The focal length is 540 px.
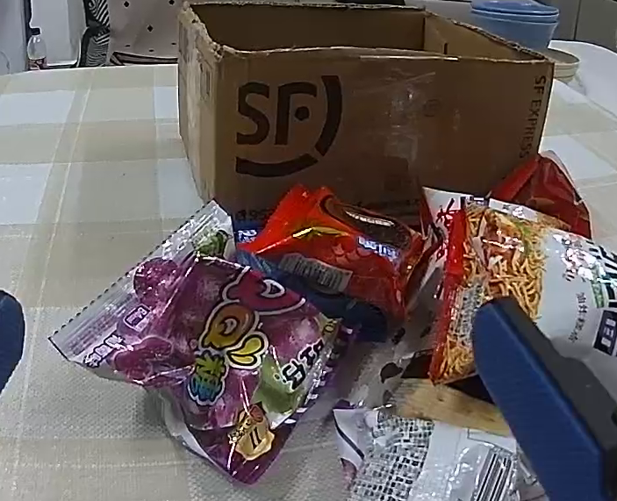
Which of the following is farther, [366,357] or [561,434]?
[366,357]

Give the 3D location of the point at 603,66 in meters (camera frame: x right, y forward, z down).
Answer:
(0.842, 1.289, -0.464)

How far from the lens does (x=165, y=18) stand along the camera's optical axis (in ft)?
8.100

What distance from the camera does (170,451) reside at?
233 millimetres

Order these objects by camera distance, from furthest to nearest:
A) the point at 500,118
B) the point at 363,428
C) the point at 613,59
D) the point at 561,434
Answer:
the point at 613,59 → the point at 500,118 → the point at 363,428 → the point at 561,434

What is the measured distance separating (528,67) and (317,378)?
241 mm

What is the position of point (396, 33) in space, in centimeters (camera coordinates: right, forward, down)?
(8.7, 48.1, -20.2)

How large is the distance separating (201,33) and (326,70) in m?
0.090

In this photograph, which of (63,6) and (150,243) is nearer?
(150,243)

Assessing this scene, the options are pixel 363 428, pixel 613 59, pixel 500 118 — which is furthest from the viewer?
pixel 613 59

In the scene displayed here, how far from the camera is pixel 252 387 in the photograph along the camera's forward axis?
242 millimetres

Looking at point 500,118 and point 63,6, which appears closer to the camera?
point 500,118

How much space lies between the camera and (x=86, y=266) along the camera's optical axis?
0.329 metres

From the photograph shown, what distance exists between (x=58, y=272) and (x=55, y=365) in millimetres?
80

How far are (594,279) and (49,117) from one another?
20.20 inches

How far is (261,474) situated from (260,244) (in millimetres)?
116

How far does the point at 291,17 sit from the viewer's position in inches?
17.48

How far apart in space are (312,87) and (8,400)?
237mm

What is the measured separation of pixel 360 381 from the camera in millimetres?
271

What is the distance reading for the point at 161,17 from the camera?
96.89 inches

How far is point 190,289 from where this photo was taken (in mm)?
238

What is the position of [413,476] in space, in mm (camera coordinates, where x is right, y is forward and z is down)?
(38, 178, 81)

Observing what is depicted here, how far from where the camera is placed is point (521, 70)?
0.327 m
